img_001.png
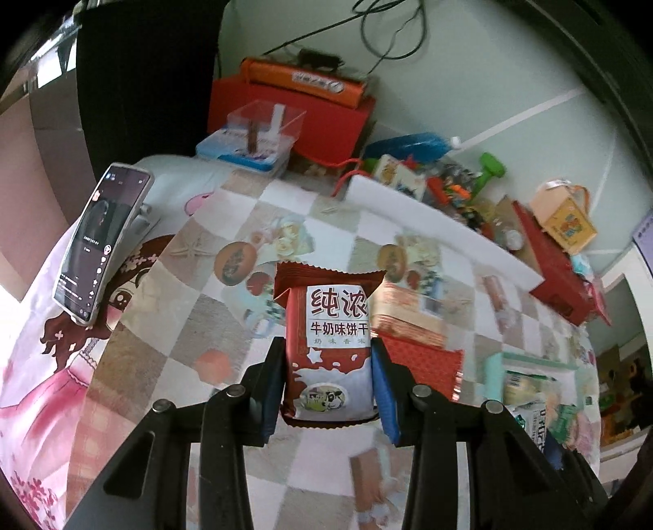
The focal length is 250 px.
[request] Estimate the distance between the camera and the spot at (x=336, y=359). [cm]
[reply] 10.2cm
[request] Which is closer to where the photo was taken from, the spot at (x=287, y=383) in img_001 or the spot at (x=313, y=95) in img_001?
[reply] The spot at (x=287, y=383) in img_001
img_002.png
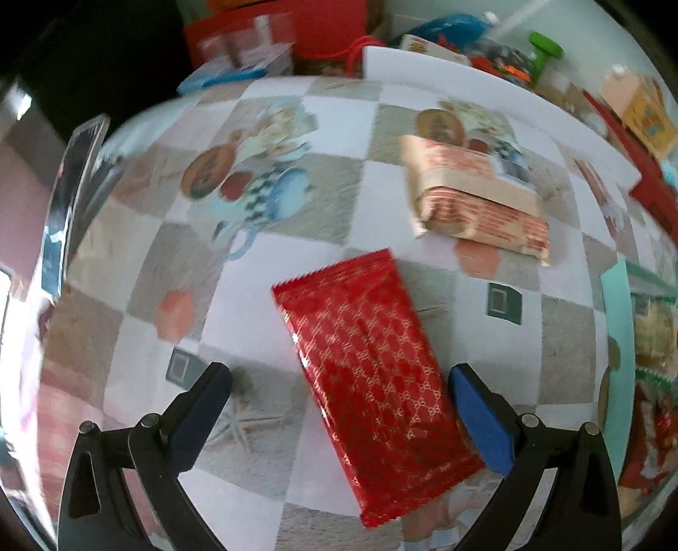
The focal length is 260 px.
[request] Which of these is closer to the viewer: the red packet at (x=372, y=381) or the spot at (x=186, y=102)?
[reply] The red packet at (x=372, y=381)
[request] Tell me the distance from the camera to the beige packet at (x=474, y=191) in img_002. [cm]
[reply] 10.6cm
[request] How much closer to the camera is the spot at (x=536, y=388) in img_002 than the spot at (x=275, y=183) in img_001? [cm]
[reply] 20.0cm
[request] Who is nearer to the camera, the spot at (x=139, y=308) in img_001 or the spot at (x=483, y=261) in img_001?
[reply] The spot at (x=139, y=308) in img_001
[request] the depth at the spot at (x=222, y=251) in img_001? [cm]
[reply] 24.1cm
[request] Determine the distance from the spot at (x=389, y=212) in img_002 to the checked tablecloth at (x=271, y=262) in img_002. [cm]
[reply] 7.1cm
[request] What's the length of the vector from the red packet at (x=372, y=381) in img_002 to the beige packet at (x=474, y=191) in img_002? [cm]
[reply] 10.0cm
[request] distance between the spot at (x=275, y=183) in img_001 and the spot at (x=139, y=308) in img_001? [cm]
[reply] 22.4cm
